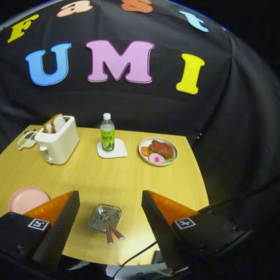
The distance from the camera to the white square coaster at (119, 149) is 630 millimeters.
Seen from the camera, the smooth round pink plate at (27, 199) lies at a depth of 293 millimeters.
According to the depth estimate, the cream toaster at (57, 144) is 429 millimeters from the camera.
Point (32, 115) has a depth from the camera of 688 millimeters.
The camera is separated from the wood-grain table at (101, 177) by 483 millimeters.
